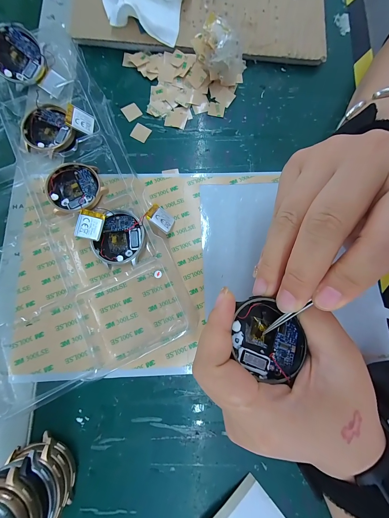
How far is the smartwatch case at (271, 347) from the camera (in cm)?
12.6
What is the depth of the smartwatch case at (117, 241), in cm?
18.7
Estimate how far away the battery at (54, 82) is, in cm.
21.2
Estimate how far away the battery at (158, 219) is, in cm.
18.8
